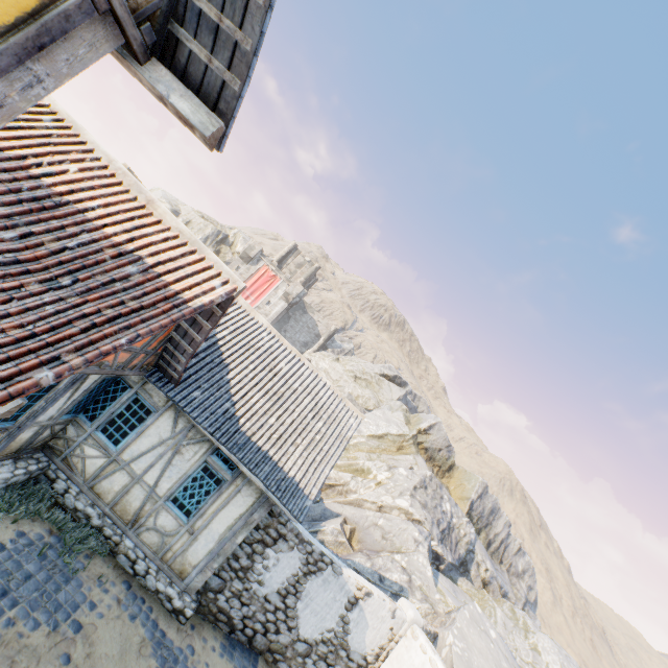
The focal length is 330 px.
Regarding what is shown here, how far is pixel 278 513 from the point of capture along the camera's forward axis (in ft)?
28.7

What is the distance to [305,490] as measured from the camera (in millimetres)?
8555

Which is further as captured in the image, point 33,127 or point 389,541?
point 389,541

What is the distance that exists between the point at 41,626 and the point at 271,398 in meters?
5.91

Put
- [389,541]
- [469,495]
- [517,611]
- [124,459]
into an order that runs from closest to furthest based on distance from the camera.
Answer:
[124,459]
[389,541]
[517,611]
[469,495]

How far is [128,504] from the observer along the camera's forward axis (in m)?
8.05

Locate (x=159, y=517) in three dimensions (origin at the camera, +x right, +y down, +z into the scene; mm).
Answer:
(-4228, 4430, 8078)

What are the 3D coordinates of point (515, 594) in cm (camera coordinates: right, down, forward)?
(1494, 2149, 2756)

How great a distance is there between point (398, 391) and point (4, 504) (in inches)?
1510

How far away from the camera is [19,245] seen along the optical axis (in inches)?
188

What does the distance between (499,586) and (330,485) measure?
15.2 meters

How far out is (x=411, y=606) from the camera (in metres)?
10.4

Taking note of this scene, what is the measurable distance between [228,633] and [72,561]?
4368mm

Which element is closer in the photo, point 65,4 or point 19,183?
point 65,4

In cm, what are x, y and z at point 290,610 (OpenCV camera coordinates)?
(-117, 743, 898)

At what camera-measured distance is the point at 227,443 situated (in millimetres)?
8141

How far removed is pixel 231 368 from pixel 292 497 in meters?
3.76

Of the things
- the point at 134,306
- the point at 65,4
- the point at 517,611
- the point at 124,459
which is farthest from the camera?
the point at 517,611

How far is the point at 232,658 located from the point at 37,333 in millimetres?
8770

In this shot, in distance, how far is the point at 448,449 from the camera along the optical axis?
31.7m

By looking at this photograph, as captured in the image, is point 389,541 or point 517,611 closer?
point 389,541

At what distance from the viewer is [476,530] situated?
2781 cm

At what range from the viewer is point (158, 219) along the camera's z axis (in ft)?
20.8
